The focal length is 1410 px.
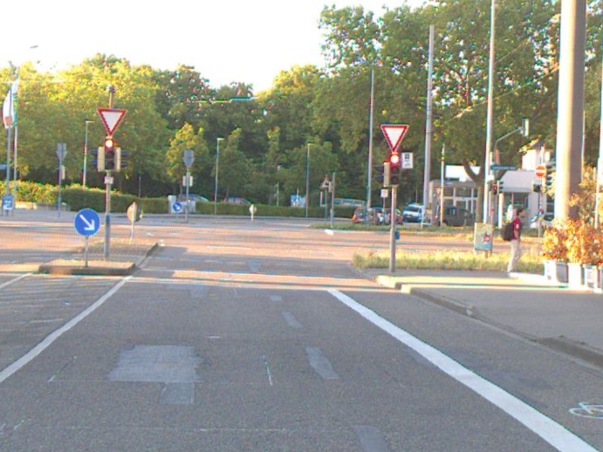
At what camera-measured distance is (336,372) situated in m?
13.6

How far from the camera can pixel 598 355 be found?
15.0m

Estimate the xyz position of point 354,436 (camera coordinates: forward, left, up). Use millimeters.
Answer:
(9493, -354, -1351)

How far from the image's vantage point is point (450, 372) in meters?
13.6

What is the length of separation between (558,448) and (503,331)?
31.8 ft

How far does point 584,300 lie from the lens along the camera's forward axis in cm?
2465

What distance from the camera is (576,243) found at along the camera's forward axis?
96.1 ft

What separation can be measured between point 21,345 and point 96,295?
9.20 metres

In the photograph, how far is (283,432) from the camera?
9666 mm

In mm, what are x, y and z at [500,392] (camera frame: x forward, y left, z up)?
(11997, -1683, -1343)

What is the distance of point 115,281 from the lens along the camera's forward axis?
2871cm

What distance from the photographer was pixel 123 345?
52.1ft

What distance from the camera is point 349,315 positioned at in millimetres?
21122

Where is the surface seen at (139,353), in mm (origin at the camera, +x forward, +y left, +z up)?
(14897, 1715, -1290)
